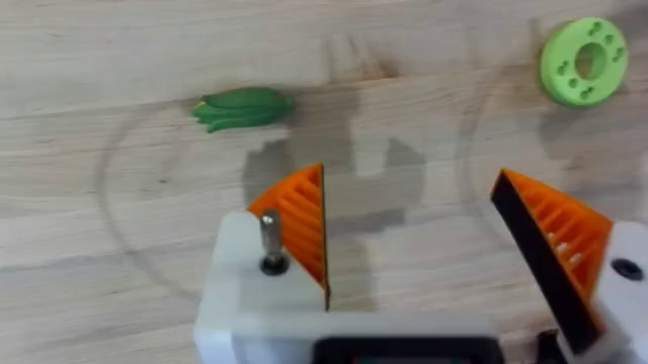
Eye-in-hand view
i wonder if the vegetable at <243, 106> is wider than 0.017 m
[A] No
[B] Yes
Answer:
[B]
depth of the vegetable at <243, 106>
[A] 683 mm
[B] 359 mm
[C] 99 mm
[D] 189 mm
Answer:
[B]
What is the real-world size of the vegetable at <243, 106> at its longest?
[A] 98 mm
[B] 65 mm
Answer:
[A]
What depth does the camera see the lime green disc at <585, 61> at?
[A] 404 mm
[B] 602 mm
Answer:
[A]
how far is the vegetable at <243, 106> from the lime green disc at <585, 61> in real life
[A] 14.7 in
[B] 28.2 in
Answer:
[A]
